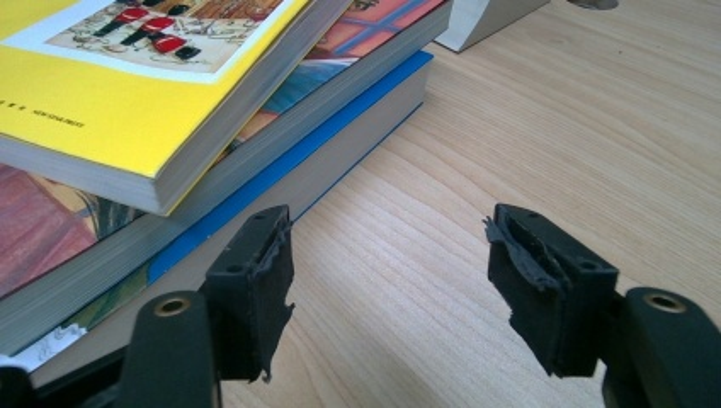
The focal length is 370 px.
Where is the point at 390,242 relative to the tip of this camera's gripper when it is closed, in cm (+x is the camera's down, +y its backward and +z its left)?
(0.9, -5.5, -0.5)

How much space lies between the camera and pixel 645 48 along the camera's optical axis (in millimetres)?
279

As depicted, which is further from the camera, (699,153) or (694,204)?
(699,153)

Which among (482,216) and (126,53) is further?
(482,216)

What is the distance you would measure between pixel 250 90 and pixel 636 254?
7.13 inches

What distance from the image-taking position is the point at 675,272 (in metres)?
0.163

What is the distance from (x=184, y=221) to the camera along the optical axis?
0.126 metres

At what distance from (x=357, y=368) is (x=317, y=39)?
141mm

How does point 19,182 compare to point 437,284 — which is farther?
point 437,284

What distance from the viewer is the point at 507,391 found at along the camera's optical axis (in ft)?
0.430

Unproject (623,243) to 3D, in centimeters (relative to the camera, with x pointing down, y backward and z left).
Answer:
(1.8, -17.1, -12.3)

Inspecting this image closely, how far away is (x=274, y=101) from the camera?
143 millimetres

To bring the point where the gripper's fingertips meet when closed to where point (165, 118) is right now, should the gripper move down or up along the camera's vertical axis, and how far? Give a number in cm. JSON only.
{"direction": "up", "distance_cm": 3.4}

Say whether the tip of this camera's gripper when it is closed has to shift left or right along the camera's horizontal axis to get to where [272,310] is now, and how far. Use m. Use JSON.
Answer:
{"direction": "left", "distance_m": 0.028}

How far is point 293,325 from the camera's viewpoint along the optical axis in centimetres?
14.3

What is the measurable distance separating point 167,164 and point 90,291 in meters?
0.048

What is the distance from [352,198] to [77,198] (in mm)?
109

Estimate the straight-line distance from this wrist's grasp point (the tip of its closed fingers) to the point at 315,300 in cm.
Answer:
5.5

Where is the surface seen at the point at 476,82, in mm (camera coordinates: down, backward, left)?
(-82, -246, -79)

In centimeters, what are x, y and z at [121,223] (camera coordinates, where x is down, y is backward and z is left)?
(0.5, -10.7, 7.0)

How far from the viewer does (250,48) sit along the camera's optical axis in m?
0.134

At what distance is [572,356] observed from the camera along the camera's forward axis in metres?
0.072

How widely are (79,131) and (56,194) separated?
0.023 m

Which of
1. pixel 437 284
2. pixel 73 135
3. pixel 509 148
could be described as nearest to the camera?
pixel 73 135

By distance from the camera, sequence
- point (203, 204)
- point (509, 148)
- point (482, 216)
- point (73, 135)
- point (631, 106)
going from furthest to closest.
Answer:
point (631, 106), point (509, 148), point (482, 216), point (203, 204), point (73, 135)

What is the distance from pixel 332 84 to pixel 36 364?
133 mm

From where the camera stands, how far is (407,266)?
0.527 feet
